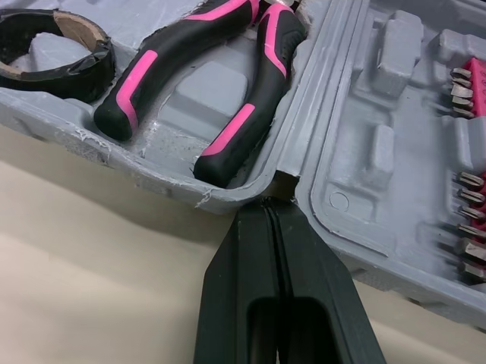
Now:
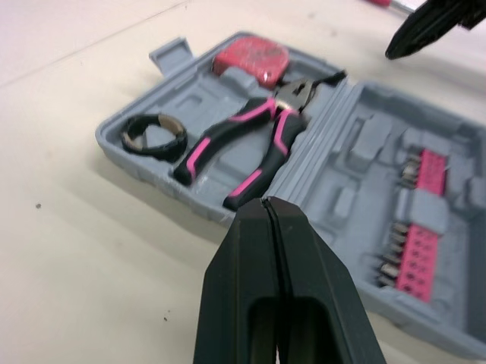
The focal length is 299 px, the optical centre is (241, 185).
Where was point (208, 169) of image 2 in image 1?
[159, 108]
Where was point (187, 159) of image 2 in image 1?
[117, 92]
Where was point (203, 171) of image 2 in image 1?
[151, 113]
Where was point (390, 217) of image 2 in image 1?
[448, 163]
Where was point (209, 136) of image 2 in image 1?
[155, 50]
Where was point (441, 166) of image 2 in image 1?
out of view
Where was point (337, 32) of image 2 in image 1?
out of view
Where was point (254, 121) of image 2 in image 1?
[226, 25]
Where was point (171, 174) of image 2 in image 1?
[88, 122]
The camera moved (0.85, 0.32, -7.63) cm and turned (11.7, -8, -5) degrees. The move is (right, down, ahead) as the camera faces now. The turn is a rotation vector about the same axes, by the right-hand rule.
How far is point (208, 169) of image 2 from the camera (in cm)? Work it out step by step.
In image 1: (159, 108)
Lens distortion: small
Without the rotation = (159, 108) rotated by (-11.7, 8, 5) degrees = (208, 167)
Disparity in y = 167 - 169 = -2 px, too small to triangulate
Depth by eye ≈ 19.2 cm
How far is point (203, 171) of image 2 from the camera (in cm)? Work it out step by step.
In image 1: (151, 113)
Lens distortion: small
Without the rotation = (151, 113) rotated by (-11.7, 8, 5) degrees = (201, 171)
Disparity in x = 201 - 203 = -2 px, too small to triangulate
Depth by eye ≈ 18.9 cm
